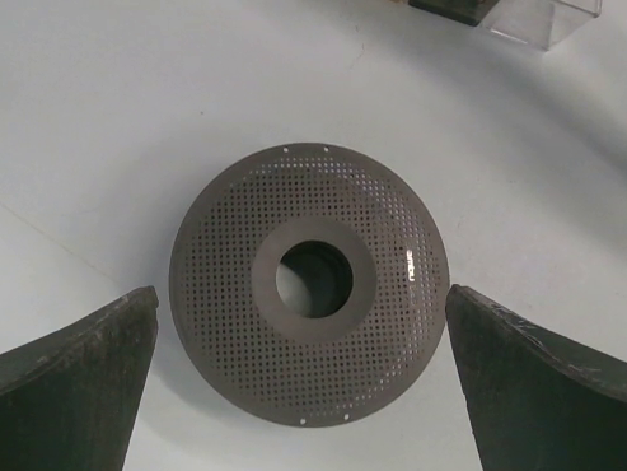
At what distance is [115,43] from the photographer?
42.3 cm

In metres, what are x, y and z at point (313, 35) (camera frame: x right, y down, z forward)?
(0.000, -0.185, 0.458)

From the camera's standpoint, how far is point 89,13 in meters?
0.424

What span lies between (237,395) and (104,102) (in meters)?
0.264

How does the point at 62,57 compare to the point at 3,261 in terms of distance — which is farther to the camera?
the point at 62,57

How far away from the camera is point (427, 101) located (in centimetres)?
46.6

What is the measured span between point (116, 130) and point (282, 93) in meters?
0.146

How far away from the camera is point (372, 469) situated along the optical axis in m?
0.395

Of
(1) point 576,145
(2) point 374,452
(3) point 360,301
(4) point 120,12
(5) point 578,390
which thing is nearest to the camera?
(5) point 578,390

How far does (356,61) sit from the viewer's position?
18.13 inches

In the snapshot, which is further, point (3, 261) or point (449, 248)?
point (449, 248)

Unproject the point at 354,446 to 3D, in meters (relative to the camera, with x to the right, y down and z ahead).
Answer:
(0.033, 0.169, 0.396)

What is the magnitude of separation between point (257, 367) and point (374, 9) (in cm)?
34.9

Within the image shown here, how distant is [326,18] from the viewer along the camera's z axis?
1.519ft

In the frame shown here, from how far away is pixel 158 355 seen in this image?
1.256ft

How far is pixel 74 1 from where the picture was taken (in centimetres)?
42.4

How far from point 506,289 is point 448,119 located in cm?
16.5

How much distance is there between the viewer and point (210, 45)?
1.438 feet

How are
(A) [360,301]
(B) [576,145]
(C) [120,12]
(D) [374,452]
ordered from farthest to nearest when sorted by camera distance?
(B) [576,145], (C) [120,12], (D) [374,452], (A) [360,301]

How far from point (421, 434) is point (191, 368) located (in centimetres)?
19.5

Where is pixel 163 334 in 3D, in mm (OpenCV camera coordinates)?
(-117, 77, 386)

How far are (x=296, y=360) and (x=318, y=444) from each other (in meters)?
0.098

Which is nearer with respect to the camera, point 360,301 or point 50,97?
point 360,301
